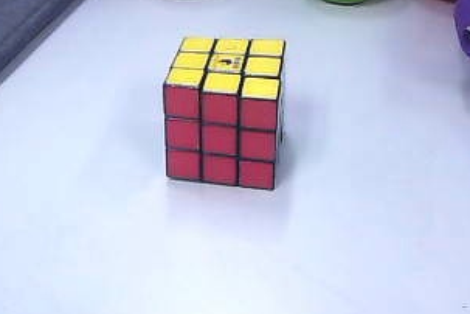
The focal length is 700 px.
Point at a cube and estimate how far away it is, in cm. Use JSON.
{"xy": [222, 87], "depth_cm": 33.9}
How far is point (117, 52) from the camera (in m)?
0.495
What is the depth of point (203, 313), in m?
0.297
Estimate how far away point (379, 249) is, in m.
0.321
